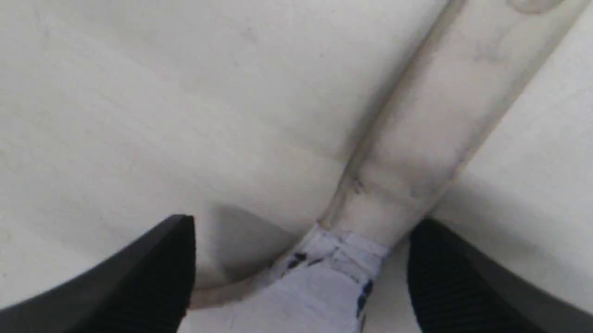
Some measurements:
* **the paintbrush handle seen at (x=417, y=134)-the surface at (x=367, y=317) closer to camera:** the paintbrush handle seen at (x=417, y=134)
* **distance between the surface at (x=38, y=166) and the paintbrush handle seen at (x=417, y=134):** 12.5 centimetres
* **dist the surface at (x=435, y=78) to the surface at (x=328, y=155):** 3.5 centimetres
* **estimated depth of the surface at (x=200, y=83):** 12.2 centimetres
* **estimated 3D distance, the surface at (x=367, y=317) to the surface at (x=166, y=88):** 9.3 centimetres
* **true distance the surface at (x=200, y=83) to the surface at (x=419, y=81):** 6.2 centimetres
